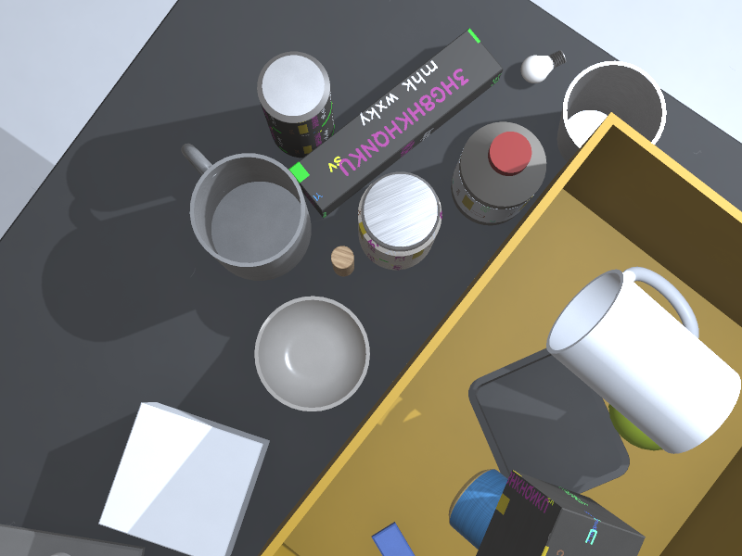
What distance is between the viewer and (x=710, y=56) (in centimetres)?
169.9

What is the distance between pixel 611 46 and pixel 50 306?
1023mm

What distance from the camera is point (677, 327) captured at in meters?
0.76

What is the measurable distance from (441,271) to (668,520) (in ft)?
0.89

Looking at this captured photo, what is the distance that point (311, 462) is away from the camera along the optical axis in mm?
951

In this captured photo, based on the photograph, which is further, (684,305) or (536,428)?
(536,428)

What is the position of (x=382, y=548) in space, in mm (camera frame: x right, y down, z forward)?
(9, 214, 928)

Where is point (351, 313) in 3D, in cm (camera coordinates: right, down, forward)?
(-1.6, 2.8, 93.4)

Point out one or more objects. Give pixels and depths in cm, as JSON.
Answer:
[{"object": "can", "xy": [296, 102], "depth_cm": 84.4}, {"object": "cup", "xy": [607, 96], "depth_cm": 94.6}]

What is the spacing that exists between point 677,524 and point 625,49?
36.64 inches

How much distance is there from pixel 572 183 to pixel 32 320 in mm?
453

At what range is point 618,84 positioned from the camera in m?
0.92

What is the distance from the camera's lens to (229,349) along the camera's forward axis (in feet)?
3.15

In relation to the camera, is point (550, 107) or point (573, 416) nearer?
point (573, 416)

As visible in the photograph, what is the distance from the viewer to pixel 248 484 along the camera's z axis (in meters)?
0.88

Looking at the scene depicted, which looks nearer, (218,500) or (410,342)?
(218,500)

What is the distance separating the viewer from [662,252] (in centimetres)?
93.1

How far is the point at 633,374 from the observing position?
747 millimetres
